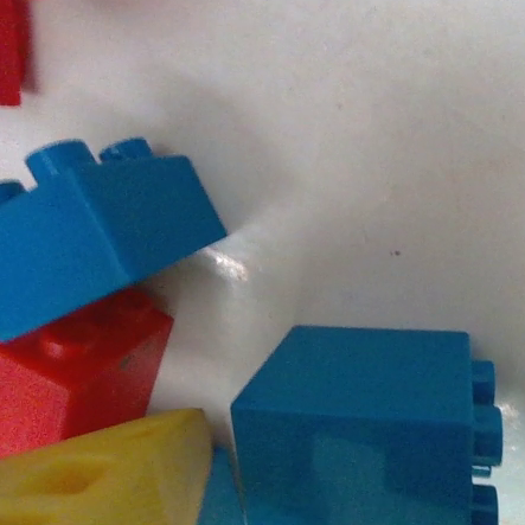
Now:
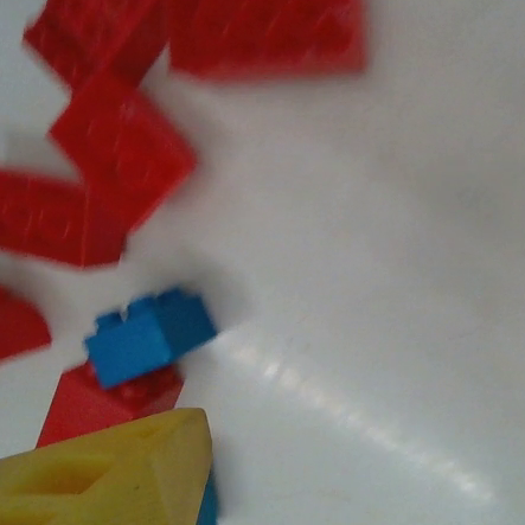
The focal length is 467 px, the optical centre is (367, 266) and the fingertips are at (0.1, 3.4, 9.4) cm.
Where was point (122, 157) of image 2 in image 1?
out of view
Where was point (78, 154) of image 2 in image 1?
out of view
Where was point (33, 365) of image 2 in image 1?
out of view
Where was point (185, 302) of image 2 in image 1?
[156, 168]
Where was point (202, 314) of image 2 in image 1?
[197, 191]
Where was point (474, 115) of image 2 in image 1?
out of view
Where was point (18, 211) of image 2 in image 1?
out of view
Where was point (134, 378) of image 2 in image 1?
[61, 319]
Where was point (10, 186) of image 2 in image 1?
out of view
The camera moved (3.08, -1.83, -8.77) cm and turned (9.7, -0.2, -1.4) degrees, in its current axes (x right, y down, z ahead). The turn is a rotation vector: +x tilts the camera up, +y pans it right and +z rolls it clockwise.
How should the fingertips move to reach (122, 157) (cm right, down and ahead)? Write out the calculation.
In image 1: out of view, so can't triangulate
Depth by eye ≈ 16.1 cm
Right of the camera = (x - centre x) × depth / focal length = (122 - 367) × 16.1 / 467 = -8.4 cm
Down from the camera = (y - centre y) × depth / focal length = (157 - 266) × 16.1 / 467 = -3.8 cm
From the fingertips = (right, down, depth) - fingertips = (-8.4, -3.8, 16.1) - (0.1, 3.4, 9.4) = (-8.5, -7.2, 6.7) cm
Between the fingers? no
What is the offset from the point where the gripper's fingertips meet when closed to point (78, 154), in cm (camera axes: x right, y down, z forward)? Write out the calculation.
In image 1: out of view, so can't triangulate
Depth by eye ≈ 16.3 cm
Right of the camera = (x - centre x) × depth / focal length = (78 - 367) × 16.3 / 467 = -10.1 cm
Down from the camera = (y - centre y) × depth / focal length = (154 - 266) × 16.3 / 467 = -3.9 cm
From the fingertips = (right, down, depth) - fingertips = (-10.1, -3.9, 16.3) - (0.1, 3.4, 9.4) = (-10.2, -7.3, 6.9) cm
Between the fingers? no
